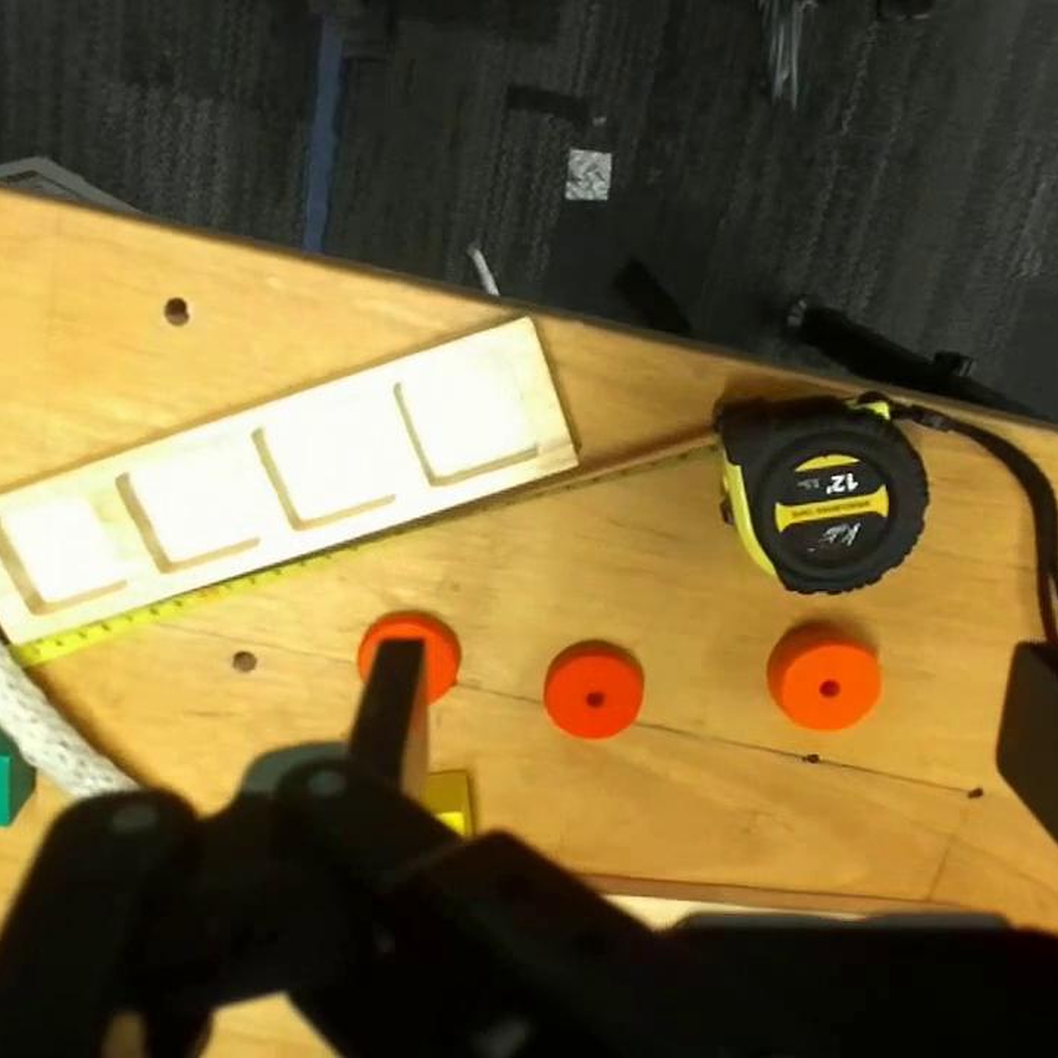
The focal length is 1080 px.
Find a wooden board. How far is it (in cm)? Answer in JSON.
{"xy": [259, 484], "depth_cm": 37.3}
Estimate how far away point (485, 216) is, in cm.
119.6
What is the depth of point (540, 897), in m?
0.089
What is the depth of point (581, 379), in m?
0.363
